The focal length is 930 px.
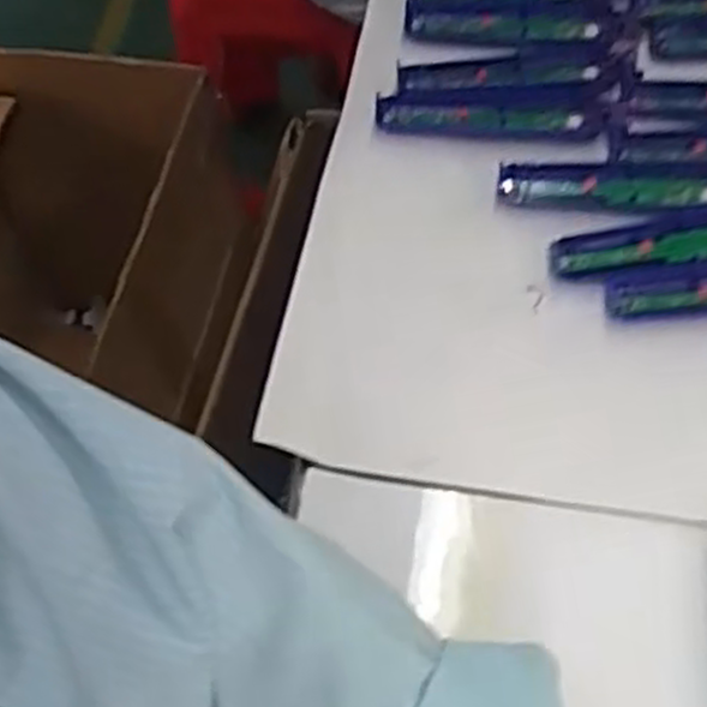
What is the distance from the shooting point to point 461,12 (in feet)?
2.425

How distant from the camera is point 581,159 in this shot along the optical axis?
0.649 metres

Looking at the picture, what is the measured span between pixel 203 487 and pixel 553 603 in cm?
28.8

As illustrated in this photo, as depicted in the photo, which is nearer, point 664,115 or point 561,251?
point 561,251

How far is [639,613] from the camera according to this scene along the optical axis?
507mm

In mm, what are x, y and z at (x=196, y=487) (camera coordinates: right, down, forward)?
(-51, 44, 301)

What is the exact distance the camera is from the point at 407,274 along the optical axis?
24.87 inches

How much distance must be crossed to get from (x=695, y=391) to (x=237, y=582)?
0.363m

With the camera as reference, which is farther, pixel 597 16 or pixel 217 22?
pixel 217 22

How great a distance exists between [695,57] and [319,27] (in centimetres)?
64.9

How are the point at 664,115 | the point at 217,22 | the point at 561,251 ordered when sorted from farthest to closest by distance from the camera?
the point at 217,22
the point at 664,115
the point at 561,251

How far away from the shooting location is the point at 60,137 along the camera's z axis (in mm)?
1184

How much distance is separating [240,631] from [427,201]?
411 mm

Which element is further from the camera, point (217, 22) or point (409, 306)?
point (217, 22)

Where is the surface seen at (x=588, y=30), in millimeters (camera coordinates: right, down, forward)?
(174, -234, 720)

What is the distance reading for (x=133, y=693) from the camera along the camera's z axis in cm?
29.4

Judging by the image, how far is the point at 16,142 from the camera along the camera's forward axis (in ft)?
3.927

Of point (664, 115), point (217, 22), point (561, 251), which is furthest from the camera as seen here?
point (217, 22)

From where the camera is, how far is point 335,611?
31.1 cm

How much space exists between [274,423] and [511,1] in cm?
38.1

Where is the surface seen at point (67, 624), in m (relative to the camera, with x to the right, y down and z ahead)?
(-0.089, 0.085, 0.285)

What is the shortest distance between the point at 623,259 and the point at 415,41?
24.6 cm

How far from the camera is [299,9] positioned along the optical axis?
4.042 feet
